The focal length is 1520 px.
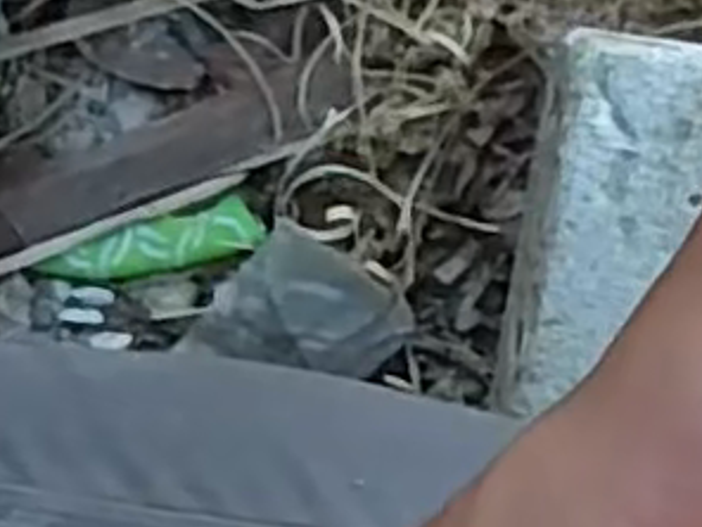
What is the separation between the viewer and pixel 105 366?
415 mm

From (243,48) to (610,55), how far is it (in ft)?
0.506

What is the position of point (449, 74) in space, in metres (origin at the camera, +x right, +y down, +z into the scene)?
(0.036, -0.068, 0.559)

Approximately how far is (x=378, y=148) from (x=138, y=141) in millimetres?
90

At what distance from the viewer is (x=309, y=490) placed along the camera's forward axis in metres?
0.386

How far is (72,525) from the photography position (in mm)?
372

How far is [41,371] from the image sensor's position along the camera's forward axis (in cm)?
40.6

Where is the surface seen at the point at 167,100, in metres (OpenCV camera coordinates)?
(-0.071, -0.062, 0.592)

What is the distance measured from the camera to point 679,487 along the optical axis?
253 mm

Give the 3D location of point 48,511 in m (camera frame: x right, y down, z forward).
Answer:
(-0.075, 0.061, 0.372)

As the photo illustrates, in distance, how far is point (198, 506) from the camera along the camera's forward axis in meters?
0.376

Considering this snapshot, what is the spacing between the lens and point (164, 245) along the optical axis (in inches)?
23.06

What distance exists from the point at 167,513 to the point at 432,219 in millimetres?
227

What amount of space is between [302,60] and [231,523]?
0.239m

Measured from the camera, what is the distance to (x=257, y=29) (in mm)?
578

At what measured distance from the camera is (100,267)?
589mm

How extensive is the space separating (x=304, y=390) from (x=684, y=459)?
0.600ft
